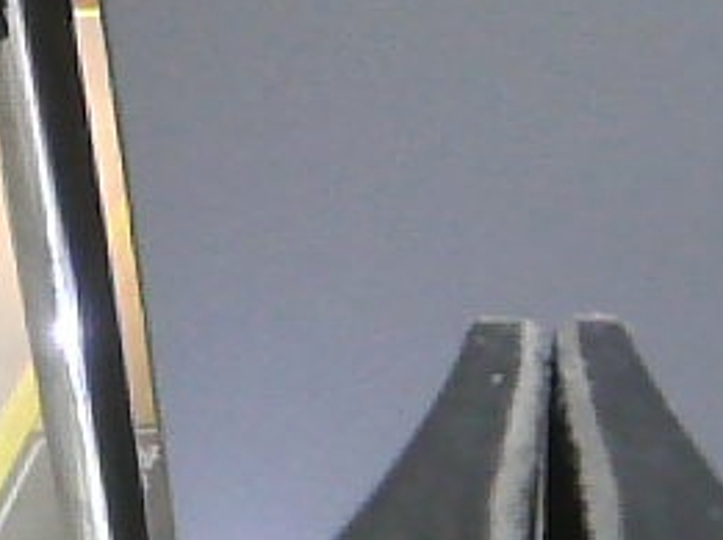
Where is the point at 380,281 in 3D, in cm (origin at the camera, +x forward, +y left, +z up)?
(55.0, -0.8, -0.4)

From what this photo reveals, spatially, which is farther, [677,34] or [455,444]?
[677,34]

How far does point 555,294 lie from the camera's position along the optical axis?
1.776 ft

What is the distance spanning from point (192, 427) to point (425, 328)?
10.1cm

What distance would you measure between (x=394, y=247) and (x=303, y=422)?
3.38 inches

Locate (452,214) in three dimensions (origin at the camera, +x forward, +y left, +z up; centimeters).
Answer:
(53.3, -3.5, 2.1)

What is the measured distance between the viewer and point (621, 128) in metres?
0.507

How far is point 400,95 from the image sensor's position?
51.3 centimetres

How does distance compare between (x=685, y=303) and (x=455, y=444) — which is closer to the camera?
(x=455, y=444)

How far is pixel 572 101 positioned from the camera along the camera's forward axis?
19.86 inches

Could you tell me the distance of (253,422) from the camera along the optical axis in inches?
22.81

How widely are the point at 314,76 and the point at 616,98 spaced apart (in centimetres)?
11.3

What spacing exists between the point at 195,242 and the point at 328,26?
0.324 feet

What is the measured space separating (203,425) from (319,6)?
0.179 meters

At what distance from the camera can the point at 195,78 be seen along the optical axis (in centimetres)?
51.6

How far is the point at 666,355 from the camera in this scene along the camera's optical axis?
546 millimetres

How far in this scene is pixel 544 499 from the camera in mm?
104

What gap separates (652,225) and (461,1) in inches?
4.53

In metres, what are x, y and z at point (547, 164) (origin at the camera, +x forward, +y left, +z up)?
(0.517, -0.070, 0.039)

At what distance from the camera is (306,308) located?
55.8cm
